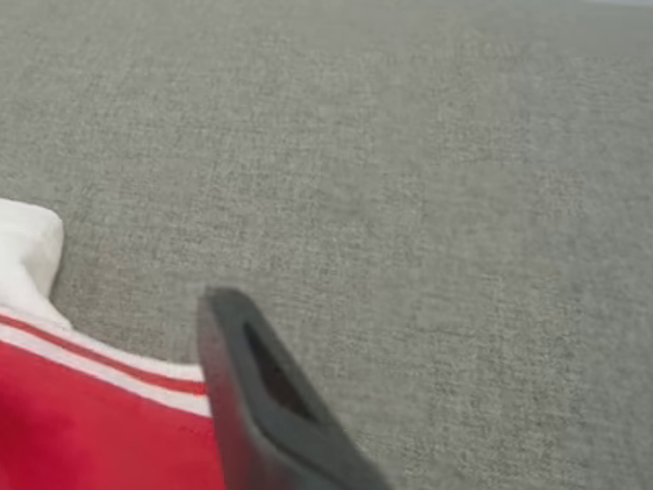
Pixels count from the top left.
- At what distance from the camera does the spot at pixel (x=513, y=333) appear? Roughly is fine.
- 22 cm.
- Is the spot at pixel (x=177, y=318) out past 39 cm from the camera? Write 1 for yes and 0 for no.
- 0
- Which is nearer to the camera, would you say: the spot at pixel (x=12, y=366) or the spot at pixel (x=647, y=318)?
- The spot at pixel (x=12, y=366).
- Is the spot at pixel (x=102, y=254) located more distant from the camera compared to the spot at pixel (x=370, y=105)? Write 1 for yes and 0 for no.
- 0
